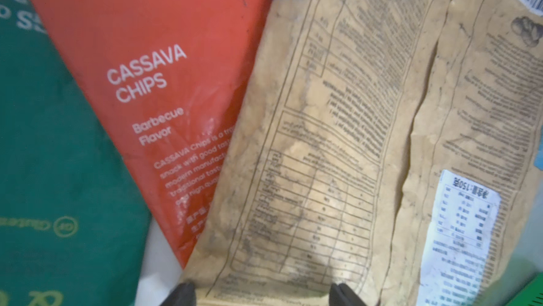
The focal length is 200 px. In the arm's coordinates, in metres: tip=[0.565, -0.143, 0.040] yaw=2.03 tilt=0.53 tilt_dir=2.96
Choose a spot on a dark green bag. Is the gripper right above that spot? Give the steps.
Dark green bag: at (53, 216)
Spot straight below the gripper: (256, 287)
Offset right in the image ≈ -0.079 m
Offset up in the image ≈ 0.035 m
Image right, in the arm's axes = (cos(yaw), sin(yaw)) = (cos(2.03), sin(2.03)) = (-0.443, 0.896)
Image up, in the arm's axes = (-sin(yaw), cos(yaw)) = (-0.896, -0.443)
Move = offset right × image right + offset up × image up = -0.079 × (-0.443, 0.896) + 0.035 × (-0.896, -0.443) = (0.004, -0.086) m
Target = tip + move = (0.565, -0.143) + (0.004, -0.086) = (0.569, -0.229) m
Length of the move = √(0.004² + (-0.086)²) = 0.086 m
Lined up (within 0.02 m)? 0.086 ≥ 0.02, so no
